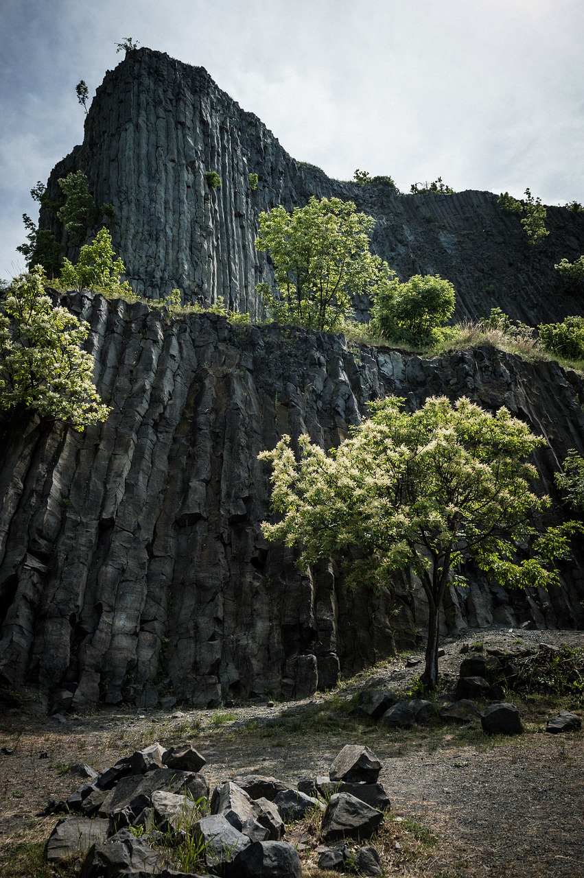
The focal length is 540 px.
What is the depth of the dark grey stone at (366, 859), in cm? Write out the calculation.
Edge pixels: (368, 846), (368, 875)
Actual size ~ 30.4 cm
Size in pixels = 875 - 846 = 29 px
Distance = focal length * actual size / size in pixels = 540 * 30.4 / 29 = 566.1 cm
